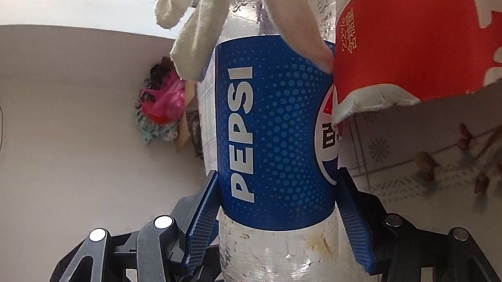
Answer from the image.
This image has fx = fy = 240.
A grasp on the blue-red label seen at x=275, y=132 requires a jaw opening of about 0.053 m.
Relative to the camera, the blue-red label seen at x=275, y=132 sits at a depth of 0.093 m.
